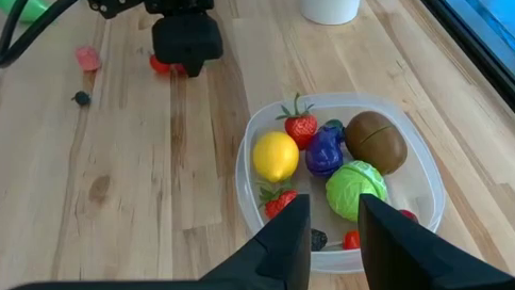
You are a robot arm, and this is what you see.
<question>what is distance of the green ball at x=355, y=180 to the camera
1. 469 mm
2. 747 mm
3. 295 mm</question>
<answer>3</answer>
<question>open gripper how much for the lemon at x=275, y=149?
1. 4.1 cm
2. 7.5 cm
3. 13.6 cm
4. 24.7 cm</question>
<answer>1</answer>
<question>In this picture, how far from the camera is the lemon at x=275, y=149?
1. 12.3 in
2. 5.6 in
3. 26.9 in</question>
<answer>1</answer>
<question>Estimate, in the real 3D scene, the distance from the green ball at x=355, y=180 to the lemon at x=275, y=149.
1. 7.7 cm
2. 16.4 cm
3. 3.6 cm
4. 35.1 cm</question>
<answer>1</answer>
